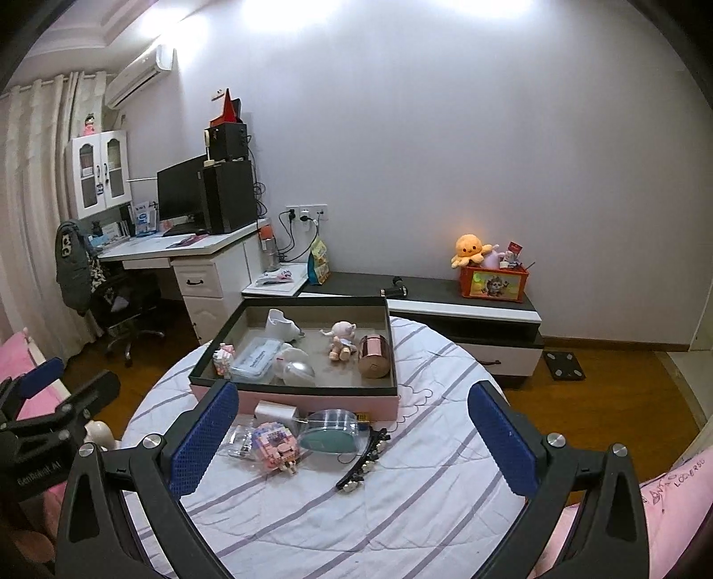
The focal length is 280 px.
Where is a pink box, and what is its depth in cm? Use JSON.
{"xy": [312, 401], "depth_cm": 31.3}
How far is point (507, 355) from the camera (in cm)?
113.3
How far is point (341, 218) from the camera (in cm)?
143.1
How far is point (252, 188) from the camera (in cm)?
136.5
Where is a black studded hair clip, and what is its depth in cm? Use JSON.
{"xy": [363, 463], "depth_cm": 26.2}
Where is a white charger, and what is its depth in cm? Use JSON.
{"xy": [274, 411], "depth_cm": 30.2}
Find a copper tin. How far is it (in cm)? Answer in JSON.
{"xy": [374, 356], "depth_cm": 37.3}
